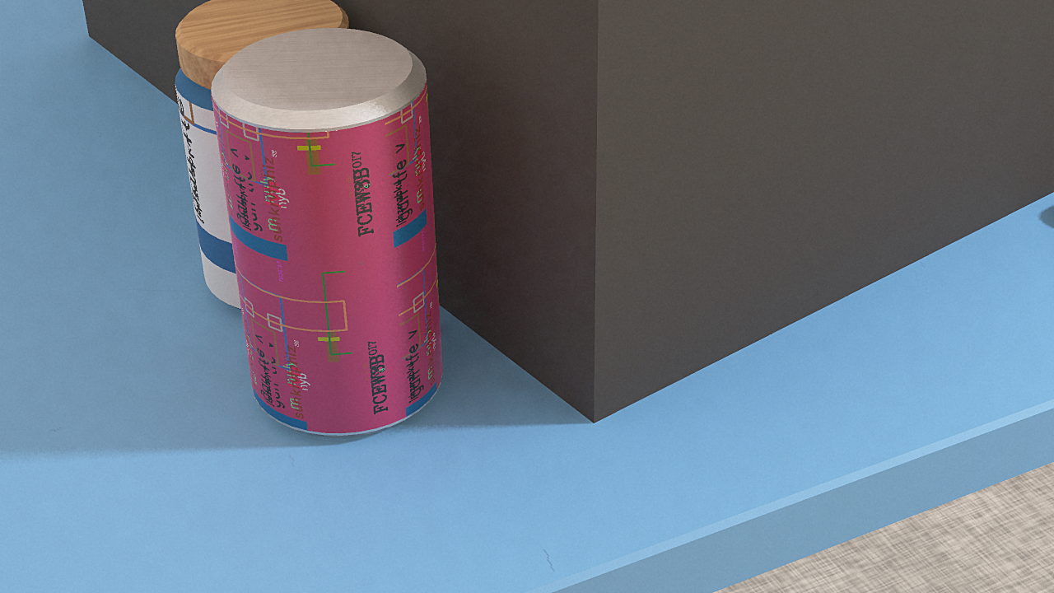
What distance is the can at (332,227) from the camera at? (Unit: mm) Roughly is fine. 483
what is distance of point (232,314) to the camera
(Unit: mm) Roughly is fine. 595
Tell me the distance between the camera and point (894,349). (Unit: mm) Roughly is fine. 570
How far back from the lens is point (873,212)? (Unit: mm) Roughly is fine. 585
